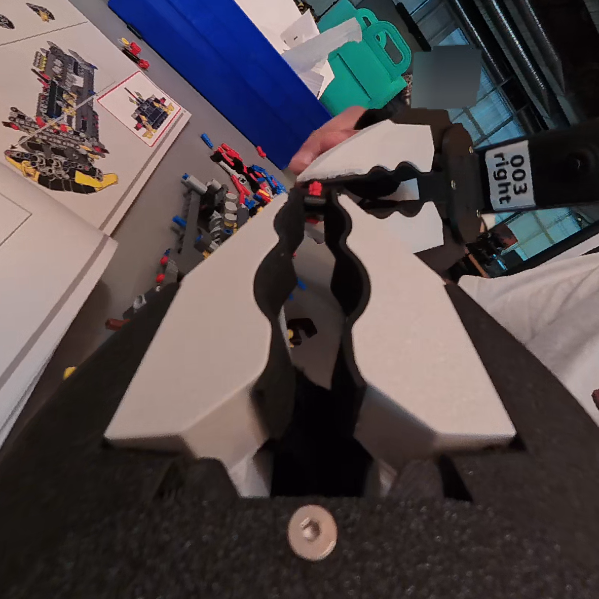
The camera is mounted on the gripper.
<question>Please tell me the depth of pixel x=373, y=305 as seen from the camera.</question>
<answer>About 9.1 cm</answer>
<question>Please tell me the depth of pixel x=446, y=448 as seen from the camera.</question>
<answer>About 6.6 cm</answer>
<question>Camera distance of pixel x=266, y=382?</question>
<answer>About 7.6 cm</answer>
<question>Can you measure pixel x=64, y=382 to pixel x=446, y=448?</question>
<answer>About 6.6 cm</answer>
<question>Range to pixel x=422, y=308?</question>
<answer>About 8.9 cm</answer>
<question>Of pixel x=64, y=382 and pixel x=11, y=114, which sits deeper in the scene?</question>
<answer>Pixel x=11, y=114</answer>
<question>Give me the range from the camera to pixel x=239, y=205.</question>
<answer>About 33.3 cm</answer>
